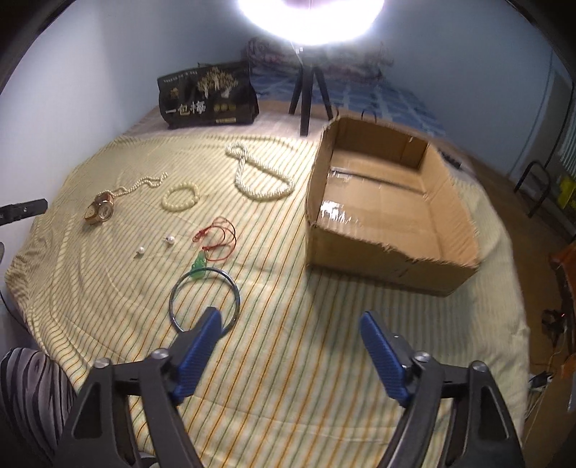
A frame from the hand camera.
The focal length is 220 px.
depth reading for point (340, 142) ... 340 millimetres
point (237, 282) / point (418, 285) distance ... 174 millimetres
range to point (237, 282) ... 206 millimetres
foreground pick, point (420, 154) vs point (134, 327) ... Point (134, 327)
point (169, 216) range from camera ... 254 millimetres
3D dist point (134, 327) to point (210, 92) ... 468 millimetres
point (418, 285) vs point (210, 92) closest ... Point (418, 285)
